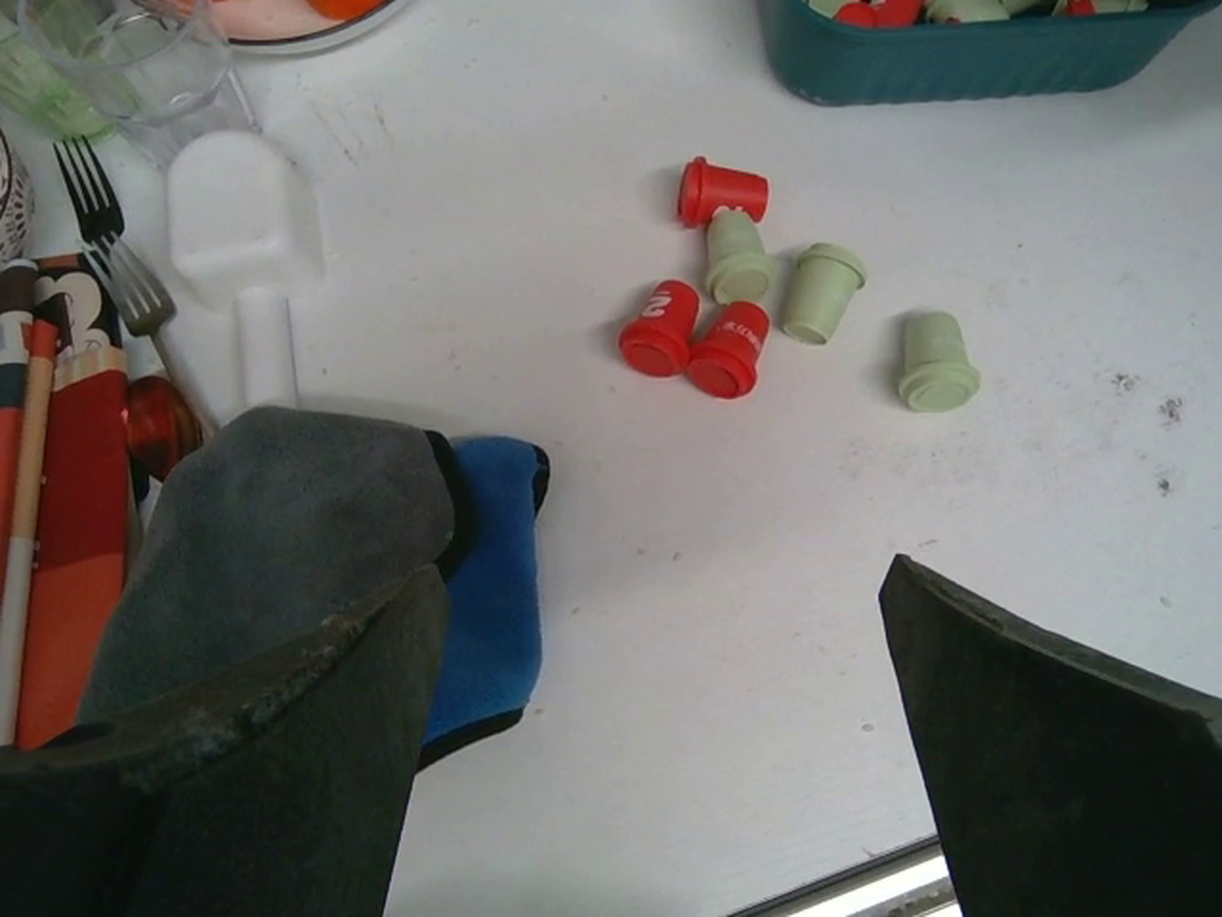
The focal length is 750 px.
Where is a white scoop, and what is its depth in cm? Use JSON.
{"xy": [243, 211], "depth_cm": 37.2}
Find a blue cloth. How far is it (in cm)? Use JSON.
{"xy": [493, 640], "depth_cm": 32.1}
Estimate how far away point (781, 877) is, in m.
0.322
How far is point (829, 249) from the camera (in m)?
0.372
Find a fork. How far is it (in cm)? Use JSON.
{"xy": [90, 191], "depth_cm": 41.7}
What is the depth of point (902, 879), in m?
0.321
